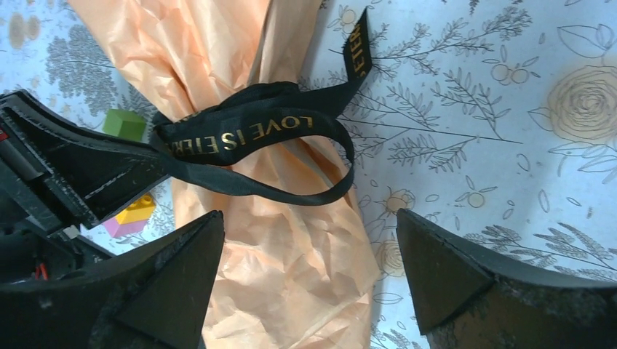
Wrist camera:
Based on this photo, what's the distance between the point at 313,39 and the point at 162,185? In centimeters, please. about 20.3 centimeters
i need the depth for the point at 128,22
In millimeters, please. about 208 millimeters
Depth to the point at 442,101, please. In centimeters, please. about 19.8 centimeters
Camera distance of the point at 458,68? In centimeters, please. about 19.2 centimeters
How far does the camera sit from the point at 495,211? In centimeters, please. about 19.0 centimeters
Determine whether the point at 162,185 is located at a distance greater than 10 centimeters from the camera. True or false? true
